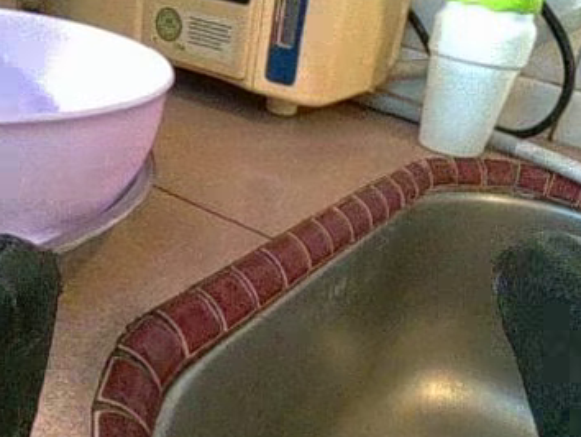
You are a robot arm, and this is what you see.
**Question:** Estimate the distance from the camera to pixel (329, 270). (Unit: millimetres) Format: JSON
**Answer:** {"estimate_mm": 276}

**Question:** What distance separates pixel (340, 207) from the camera? (Unit: millimetres) Format: JSON
**Answer:** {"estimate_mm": 294}

**Question:** which one is more distant pixel (233, 79) or pixel (368, 258)
Format: JSON
**Answer:** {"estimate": "pixel (233, 79)"}

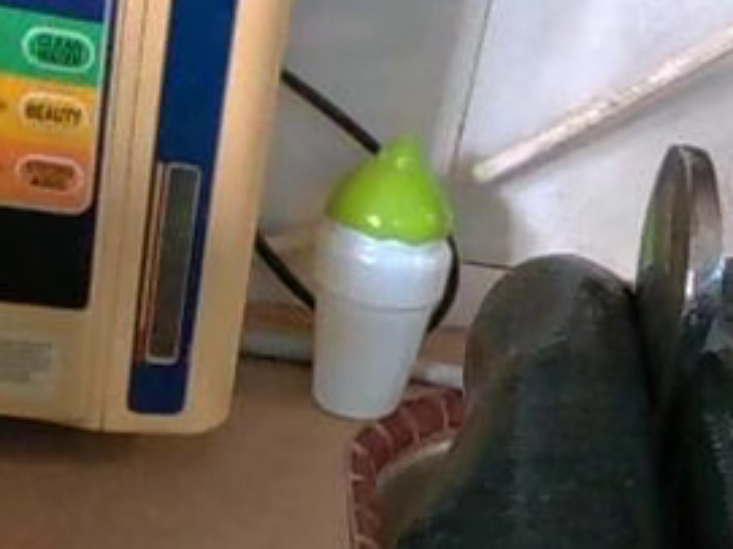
**Question:** Estimate the distance from the camera to pixel (731, 74). (Unit: millimetres) Format: JSON
**Answer:** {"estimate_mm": 524}

**Question:** What distance separates pixel (82, 379) from the camera? (Unit: millimetres) Format: JSON
**Answer:** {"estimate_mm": 369}

**Question:** which one is more distant pixel (658, 355) or pixel (480, 106)
Format: JSON
**Answer:** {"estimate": "pixel (480, 106)"}

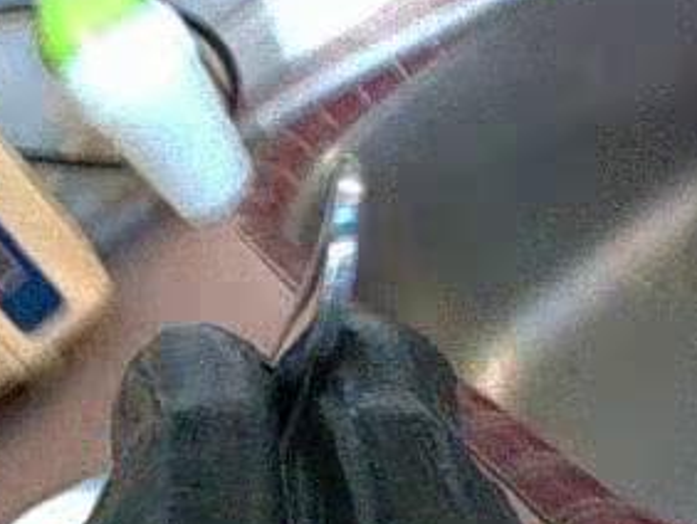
**Question:** Estimate the distance from the camera to pixel (530, 90). (Unit: millimetres) Format: JSON
**Answer:** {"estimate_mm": 443}

**Question:** What distance separates pixel (13, 322) from the camera? (Unit: millimetres) Format: JSON
**Answer:** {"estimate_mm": 313}

**Question:** which one is more distant pixel (63, 364) or pixel (525, 181)
Format: JSON
**Answer:** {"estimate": "pixel (525, 181)"}

